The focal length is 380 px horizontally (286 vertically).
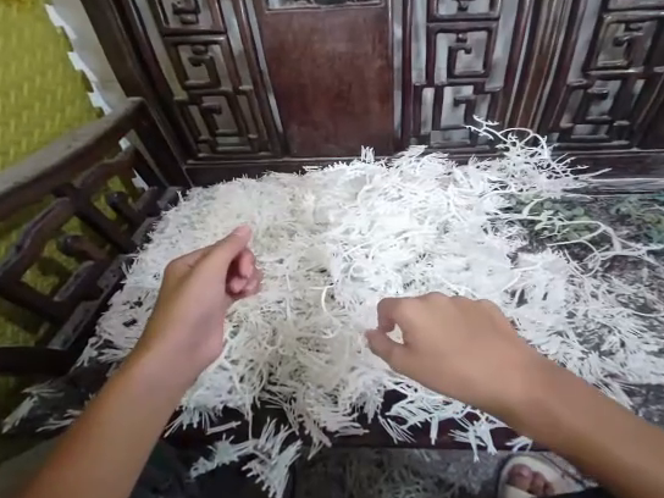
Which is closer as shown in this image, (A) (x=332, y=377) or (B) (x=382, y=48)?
(A) (x=332, y=377)

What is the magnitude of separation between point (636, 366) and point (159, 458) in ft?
1.54

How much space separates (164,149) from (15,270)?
35.9 cm

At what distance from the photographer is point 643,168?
2.020ft

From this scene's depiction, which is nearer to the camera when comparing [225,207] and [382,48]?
[382,48]

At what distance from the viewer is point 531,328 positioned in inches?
17.34

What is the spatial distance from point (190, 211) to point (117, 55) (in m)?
0.32

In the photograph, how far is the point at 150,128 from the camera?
62.4cm

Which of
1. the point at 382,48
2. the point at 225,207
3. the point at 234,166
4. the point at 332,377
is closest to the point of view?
the point at 332,377

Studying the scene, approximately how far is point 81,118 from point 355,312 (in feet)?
2.04

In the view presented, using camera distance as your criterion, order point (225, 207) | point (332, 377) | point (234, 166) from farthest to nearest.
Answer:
point (234, 166) → point (225, 207) → point (332, 377)

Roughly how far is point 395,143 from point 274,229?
0.922 feet

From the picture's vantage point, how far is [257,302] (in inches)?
18.82

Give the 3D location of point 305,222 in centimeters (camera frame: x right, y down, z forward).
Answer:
(-3.9, -5.4, 57.6)

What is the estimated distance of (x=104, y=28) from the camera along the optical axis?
19.89 inches

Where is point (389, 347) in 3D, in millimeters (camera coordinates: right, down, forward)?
(42, 92, 283)

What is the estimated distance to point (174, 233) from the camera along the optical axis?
2.002ft

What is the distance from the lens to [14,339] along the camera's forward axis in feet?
1.93

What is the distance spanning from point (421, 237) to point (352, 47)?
0.35m

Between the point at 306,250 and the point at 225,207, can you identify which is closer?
the point at 306,250

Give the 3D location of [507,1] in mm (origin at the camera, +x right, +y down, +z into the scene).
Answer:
(239, -446, 459)

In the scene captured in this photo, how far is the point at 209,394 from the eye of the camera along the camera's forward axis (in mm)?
419

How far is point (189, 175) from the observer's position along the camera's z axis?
71.7 centimetres
